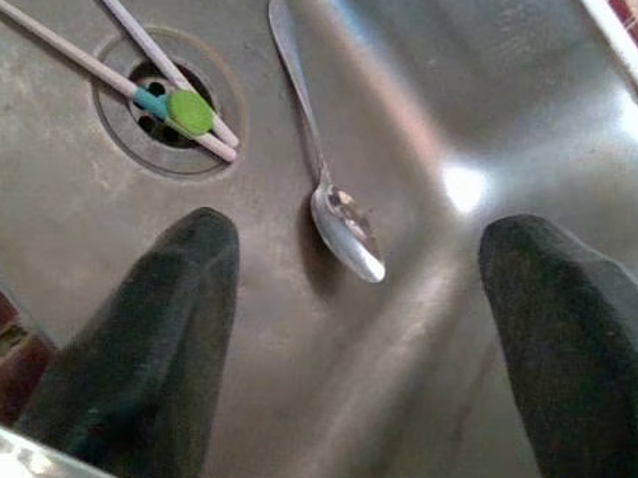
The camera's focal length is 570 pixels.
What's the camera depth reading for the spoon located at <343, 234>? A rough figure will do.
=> roughly 12 inches
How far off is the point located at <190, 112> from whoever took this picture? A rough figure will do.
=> roughly 11 inches
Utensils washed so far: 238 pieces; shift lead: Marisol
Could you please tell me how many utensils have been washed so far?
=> So far, 238 pieces have been washed.
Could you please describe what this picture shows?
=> A metal spoon lies in a stainless steel sink beside two pale sticks with a green piece and a teal band, which rest across the drain, while two dark gripper fingers reach in from the edges.
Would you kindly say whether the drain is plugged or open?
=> The drain is open, with its holes showing.
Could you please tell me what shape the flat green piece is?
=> Round, like a small disc.
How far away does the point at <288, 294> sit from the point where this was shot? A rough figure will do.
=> roughly 12 inches
